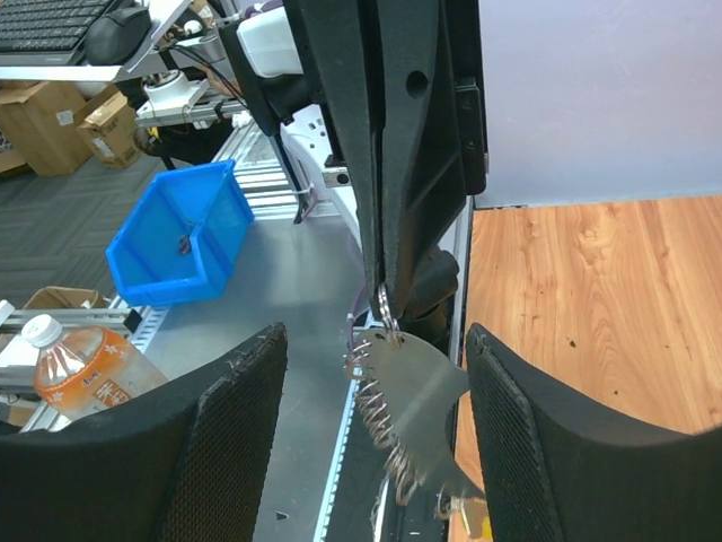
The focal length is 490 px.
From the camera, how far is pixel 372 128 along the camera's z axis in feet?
0.572

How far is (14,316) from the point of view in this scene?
85.2 centimetres

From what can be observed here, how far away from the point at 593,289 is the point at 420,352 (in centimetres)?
50.6

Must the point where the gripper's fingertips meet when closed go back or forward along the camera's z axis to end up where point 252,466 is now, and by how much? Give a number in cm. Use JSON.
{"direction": "back", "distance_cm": 3.8}

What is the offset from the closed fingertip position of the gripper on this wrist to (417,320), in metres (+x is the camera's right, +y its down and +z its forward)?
(0.061, 0.037, 0.404)

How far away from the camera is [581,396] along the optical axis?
0.283 feet

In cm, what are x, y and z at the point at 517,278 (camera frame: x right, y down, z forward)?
(21.4, 1.0, 65.0)

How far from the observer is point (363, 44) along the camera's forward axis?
0.171 m

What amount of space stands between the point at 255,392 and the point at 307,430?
488mm

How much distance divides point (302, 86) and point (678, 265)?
0.511 m

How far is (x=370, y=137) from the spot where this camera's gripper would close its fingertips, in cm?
7.1

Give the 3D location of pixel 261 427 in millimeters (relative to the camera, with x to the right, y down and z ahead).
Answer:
(-24, 37, 118)

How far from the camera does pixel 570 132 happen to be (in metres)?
0.703

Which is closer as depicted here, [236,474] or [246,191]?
[236,474]

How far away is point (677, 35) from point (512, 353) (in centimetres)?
67.3

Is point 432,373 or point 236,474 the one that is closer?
point 236,474

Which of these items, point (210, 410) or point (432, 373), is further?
point (432, 373)

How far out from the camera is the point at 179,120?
1.333 m

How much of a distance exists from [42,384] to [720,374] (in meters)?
0.709

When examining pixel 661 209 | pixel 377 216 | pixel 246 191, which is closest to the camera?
pixel 377 216

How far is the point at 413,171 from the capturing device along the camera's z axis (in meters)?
0.177

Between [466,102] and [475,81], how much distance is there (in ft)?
0.043

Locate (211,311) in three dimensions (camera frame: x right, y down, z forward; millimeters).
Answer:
(-228, 61, 765)

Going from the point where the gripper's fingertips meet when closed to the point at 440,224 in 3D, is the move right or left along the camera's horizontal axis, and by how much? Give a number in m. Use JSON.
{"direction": "right", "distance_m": 0.029}

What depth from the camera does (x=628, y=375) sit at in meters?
0.512

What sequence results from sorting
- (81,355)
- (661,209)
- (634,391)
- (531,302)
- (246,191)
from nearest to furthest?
1. (634,391)
2. (81,355)
3. (531,302)
4. (661,209)
5. (246,191)

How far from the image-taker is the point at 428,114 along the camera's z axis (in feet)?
0.622
